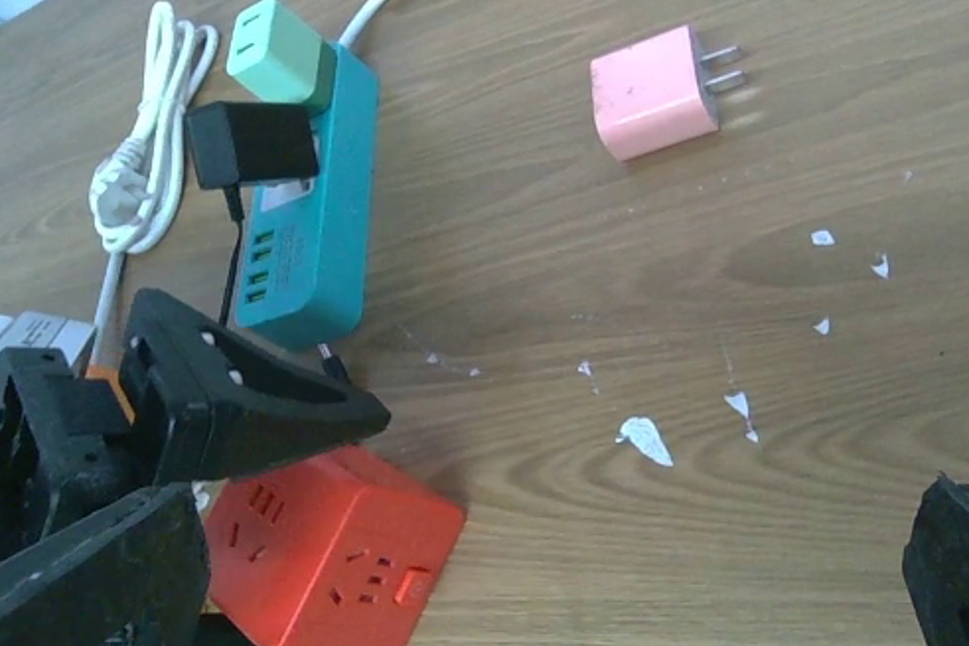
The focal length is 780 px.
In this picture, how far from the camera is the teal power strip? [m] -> 0.344m.
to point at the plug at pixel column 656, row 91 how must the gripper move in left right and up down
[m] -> 0.037m right, 0.003m up.
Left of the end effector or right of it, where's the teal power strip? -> Left.
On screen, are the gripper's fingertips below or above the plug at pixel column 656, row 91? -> Below.
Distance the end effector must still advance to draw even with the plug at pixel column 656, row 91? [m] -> 0.218m.
